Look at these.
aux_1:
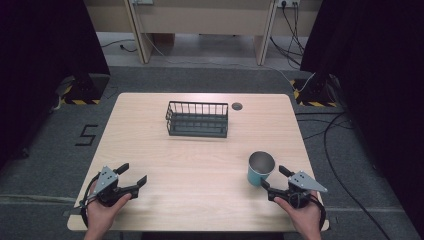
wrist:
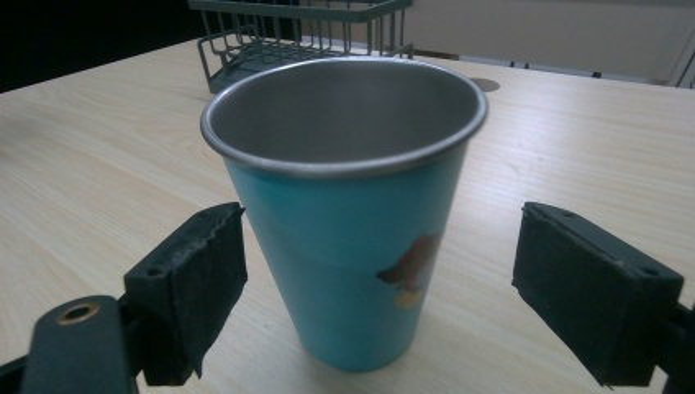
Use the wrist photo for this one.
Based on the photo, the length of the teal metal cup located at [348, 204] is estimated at 100 mm.
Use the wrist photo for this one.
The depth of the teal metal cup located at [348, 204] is 88 mm.
